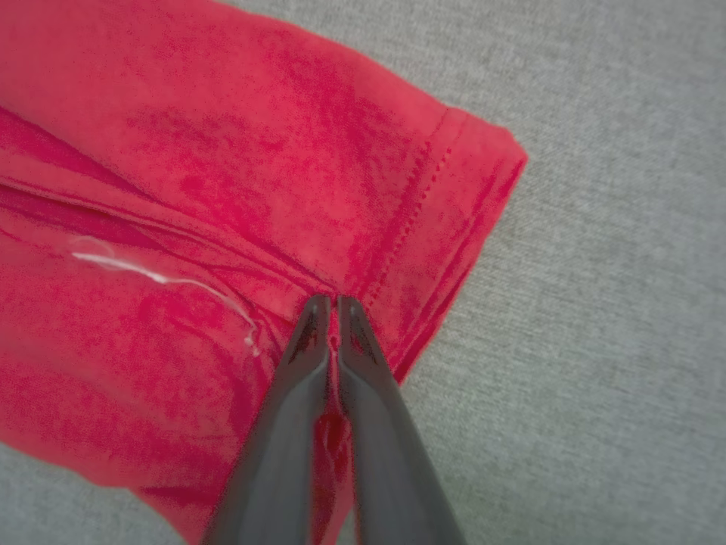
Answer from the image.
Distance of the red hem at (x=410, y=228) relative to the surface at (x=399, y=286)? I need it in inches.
0.6 inches
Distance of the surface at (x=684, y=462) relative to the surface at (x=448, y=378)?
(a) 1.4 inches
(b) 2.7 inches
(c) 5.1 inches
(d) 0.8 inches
b
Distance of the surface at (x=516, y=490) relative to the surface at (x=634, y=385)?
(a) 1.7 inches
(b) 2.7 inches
a
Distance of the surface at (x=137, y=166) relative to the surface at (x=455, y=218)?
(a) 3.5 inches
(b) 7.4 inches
a
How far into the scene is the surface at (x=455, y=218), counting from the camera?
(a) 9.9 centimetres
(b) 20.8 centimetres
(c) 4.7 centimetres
a
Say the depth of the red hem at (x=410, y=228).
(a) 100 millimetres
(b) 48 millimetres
a
